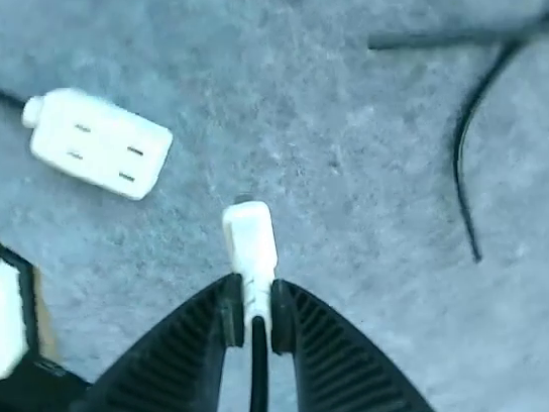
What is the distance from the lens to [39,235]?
0.22 m

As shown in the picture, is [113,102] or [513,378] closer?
[113,102]

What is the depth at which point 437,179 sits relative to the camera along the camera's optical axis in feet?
0.67

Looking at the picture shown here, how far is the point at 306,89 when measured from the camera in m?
0.19

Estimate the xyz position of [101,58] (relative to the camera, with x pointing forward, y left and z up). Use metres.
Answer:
(0.192, 0.071, 0.061)

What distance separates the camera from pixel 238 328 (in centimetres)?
11.6

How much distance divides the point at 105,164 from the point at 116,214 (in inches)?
1.30

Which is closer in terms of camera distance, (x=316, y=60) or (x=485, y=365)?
(x=316, y=60)

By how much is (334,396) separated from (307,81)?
138mm

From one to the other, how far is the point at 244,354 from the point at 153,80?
0.472 ft

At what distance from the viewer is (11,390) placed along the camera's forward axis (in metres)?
0.24

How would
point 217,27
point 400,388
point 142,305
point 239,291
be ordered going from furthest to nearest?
1. point 142,305
2. point 217,27
3. point 239,291
4. point 400,388

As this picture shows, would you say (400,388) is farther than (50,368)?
No

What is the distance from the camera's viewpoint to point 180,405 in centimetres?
8.4

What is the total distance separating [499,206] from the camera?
0.21 metres

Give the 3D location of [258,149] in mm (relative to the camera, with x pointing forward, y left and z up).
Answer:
(202, 7, 25)

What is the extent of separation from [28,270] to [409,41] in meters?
0.20

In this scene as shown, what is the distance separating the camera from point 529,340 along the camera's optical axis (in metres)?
0.23

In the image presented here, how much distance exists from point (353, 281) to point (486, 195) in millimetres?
74

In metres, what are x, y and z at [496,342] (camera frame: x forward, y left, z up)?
(0.234, -0.116, -0.071)

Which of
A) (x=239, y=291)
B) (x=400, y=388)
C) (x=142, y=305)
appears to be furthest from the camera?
(x=142, y=305)

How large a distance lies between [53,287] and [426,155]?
18.9cm

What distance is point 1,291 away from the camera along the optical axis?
221 millimetres
